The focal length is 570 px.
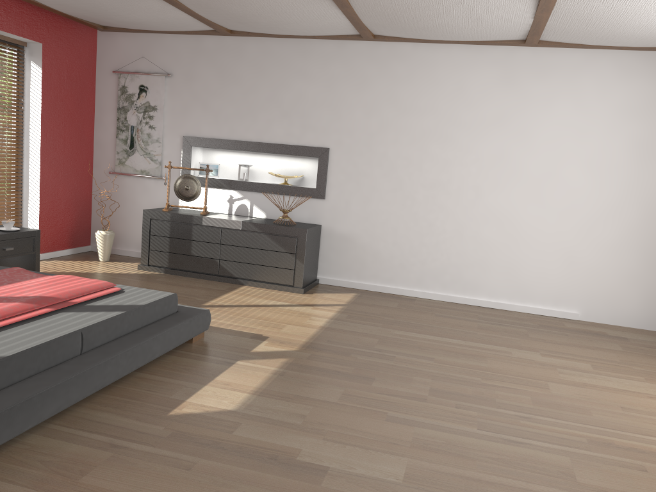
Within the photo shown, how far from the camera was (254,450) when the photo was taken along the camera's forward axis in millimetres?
2365

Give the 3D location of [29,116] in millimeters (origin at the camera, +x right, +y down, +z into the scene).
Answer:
(-2915, -1259, 5542)

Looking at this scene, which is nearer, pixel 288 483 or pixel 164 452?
pixel 288 483

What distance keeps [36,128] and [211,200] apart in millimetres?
1802

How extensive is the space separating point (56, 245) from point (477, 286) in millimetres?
4310

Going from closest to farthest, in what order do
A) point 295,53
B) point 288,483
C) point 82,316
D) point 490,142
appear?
point 288,483 < point 82,316 < point 490,142 < point 295,53

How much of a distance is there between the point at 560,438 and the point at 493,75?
138 inches

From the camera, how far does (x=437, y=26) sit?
434cm

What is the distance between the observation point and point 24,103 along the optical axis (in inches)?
218

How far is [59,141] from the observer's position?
19.0 ft

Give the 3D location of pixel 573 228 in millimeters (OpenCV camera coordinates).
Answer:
(2229, -160, 5153)

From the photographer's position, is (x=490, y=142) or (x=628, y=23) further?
(x=490, y=142)

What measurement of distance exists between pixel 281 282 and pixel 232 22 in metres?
2.35

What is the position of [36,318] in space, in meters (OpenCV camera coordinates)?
(-1.46, 0.36, 2.86)

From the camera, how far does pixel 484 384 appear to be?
337 centimetres

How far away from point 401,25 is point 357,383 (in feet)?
9.31

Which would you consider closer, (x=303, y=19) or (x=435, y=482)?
(x=435, y=482)

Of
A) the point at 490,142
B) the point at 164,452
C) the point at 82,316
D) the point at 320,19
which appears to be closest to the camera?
the point at 164,452

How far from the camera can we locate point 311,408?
9.25 feet

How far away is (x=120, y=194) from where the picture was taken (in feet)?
20.6

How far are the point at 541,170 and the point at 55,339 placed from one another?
424 centimetres

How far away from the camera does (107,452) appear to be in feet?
7.36

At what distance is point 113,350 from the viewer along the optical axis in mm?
2838
